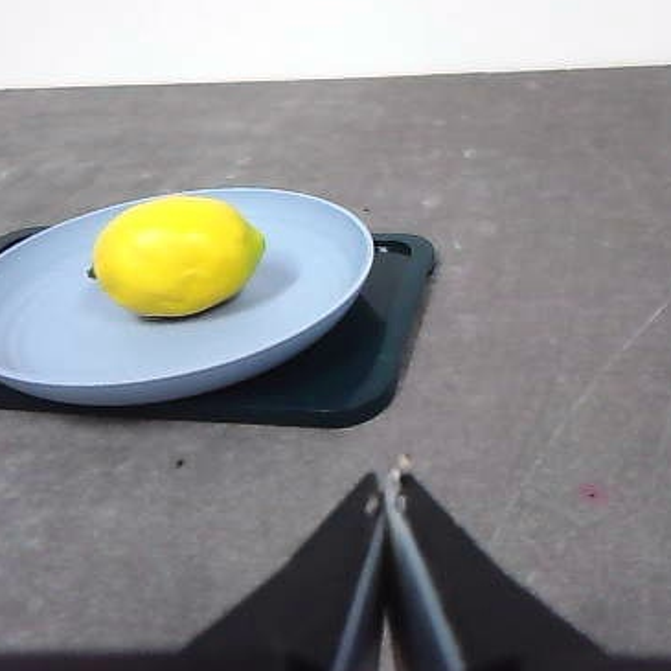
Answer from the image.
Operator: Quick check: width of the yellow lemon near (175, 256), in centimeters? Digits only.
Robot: 7.9
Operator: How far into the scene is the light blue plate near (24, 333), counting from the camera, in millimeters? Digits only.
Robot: 409
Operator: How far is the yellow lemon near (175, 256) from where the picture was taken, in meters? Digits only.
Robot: 0.385
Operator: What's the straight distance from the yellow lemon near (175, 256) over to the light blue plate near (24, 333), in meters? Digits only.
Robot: 0.091
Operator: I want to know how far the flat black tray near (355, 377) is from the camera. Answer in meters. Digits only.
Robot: 0.366
